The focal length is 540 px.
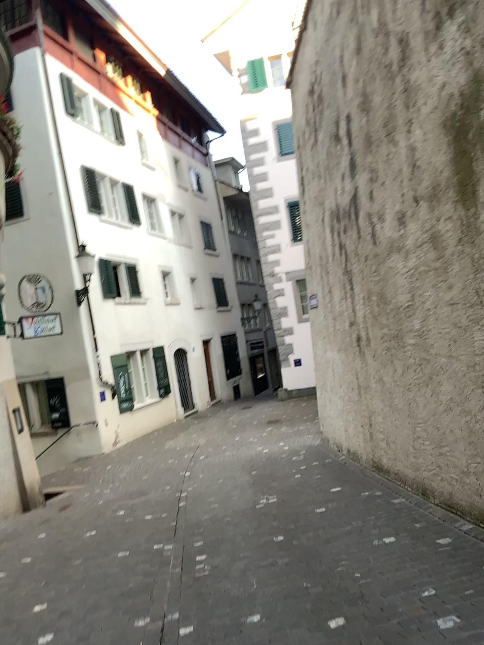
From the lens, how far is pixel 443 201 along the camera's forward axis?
3.88m

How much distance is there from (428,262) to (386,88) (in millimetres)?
1774

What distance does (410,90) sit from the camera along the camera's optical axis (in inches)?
169

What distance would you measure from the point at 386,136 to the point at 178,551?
13.5ft

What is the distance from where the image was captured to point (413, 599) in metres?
2.89

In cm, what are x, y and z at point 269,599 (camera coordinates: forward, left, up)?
(328, -18, -173)

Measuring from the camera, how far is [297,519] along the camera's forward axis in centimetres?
484

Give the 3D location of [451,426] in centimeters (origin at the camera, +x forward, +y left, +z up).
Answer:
(429, -168, -88)

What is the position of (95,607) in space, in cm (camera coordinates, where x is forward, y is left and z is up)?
(359, 97, -195)

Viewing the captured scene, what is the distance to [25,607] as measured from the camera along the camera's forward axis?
3721 millimetres

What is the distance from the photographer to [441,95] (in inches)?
148

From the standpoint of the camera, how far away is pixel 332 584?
3.32 meters

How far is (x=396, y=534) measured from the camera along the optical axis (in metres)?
4.00

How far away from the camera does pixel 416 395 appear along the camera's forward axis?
4645 millimetres
